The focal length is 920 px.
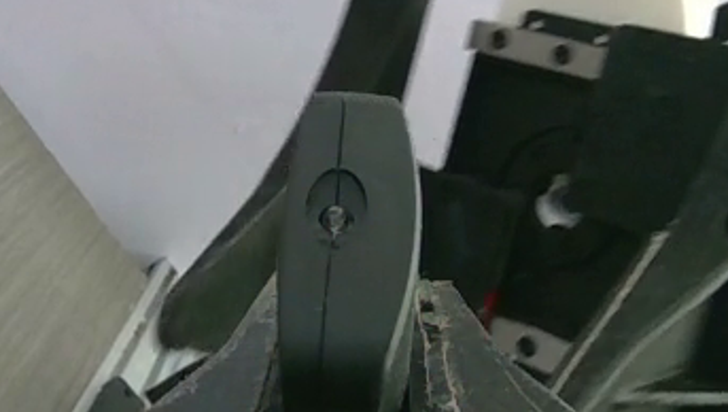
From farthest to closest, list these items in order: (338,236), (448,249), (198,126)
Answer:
1. (198,126)
2. (448,249)
3. (338,236)

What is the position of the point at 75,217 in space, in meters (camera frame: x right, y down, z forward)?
(-0.242, 0.009, 0.775)

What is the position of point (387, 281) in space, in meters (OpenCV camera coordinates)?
(0.002, 0.007, 0.089)

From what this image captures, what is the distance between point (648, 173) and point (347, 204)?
0.152 m

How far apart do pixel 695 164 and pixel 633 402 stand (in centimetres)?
6.4

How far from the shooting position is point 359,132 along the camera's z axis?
0.096 meters

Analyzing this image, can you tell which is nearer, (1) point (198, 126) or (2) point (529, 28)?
(2) point (529, 28)

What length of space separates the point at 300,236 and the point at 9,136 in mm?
714

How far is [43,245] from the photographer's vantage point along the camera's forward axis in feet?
2.313

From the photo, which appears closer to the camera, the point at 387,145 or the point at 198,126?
the point at 387,145

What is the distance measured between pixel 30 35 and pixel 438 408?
0.783 metres

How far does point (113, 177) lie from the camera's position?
83.4 centimetres

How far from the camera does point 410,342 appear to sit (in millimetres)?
99

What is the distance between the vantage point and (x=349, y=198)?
0.093m

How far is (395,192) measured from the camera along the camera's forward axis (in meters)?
0.093

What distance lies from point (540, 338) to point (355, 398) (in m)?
0.166

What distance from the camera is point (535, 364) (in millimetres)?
240

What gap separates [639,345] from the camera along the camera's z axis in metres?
0.178

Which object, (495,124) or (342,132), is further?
(495,124)

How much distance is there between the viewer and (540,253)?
0.832 ft

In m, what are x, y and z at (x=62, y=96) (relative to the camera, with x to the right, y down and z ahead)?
(-0.266, -0.097, 0.813)

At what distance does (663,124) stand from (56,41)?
2.223 feet

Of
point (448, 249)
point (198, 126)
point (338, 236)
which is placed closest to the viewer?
point (338, 236)
